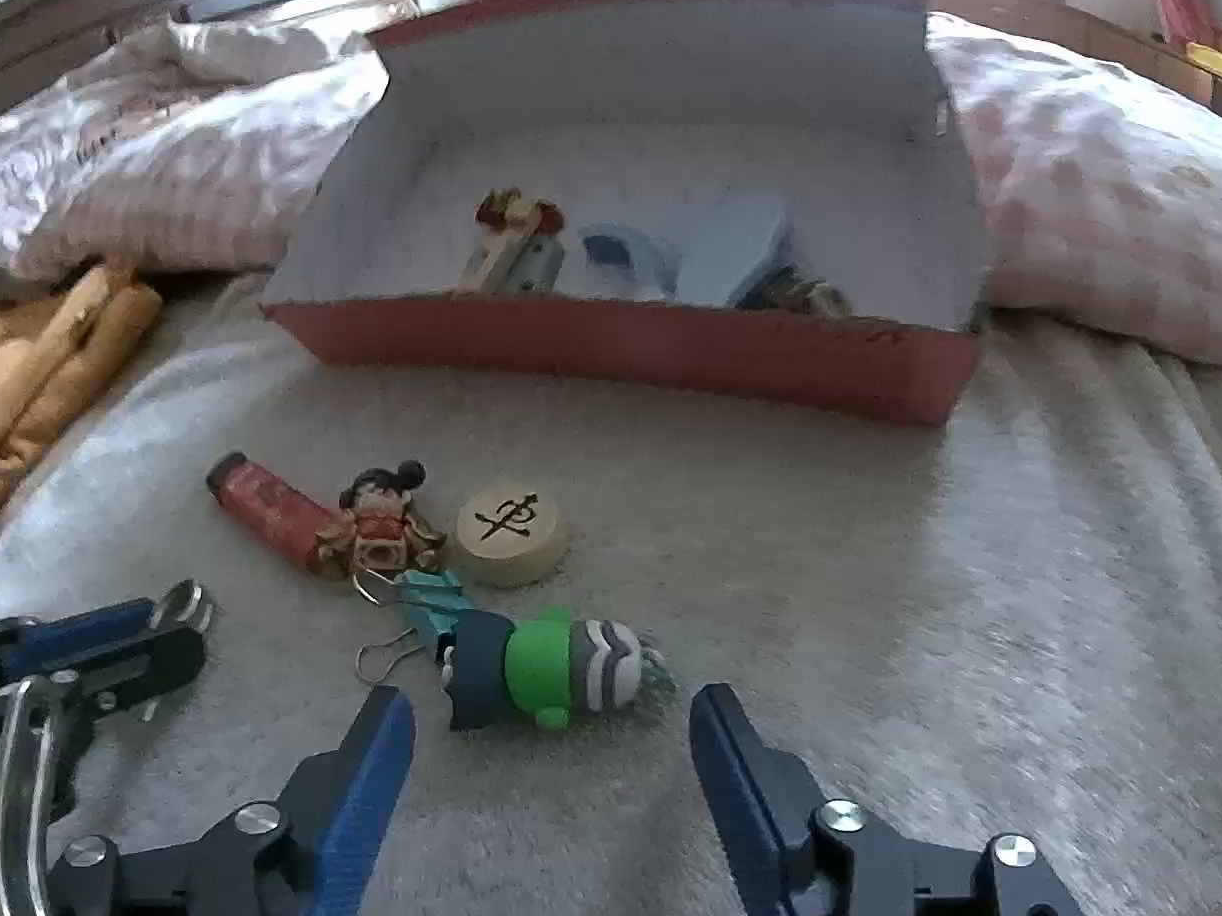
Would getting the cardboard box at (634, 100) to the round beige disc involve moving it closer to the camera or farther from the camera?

closer

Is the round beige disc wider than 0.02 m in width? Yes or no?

yes

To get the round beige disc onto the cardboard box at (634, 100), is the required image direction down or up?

up

